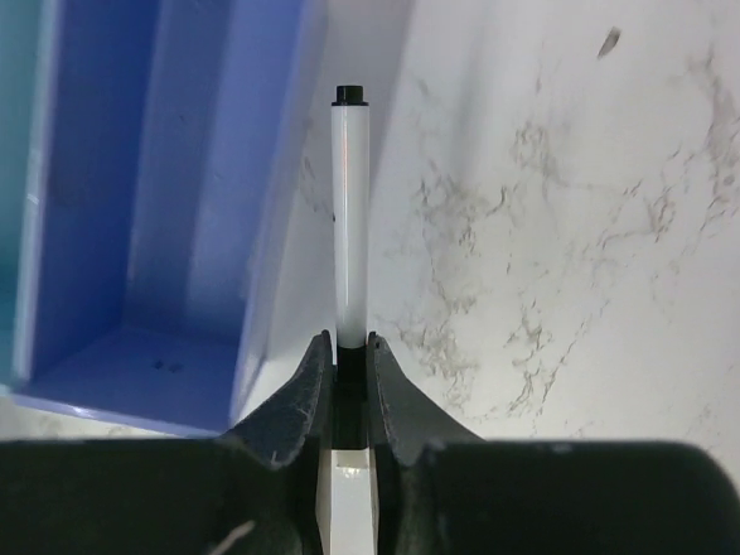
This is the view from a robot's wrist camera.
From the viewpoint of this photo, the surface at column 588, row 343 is 9.3 inches away.
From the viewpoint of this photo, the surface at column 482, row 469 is 1.3 inches away.
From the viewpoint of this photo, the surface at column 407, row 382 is 4.1 inches away.
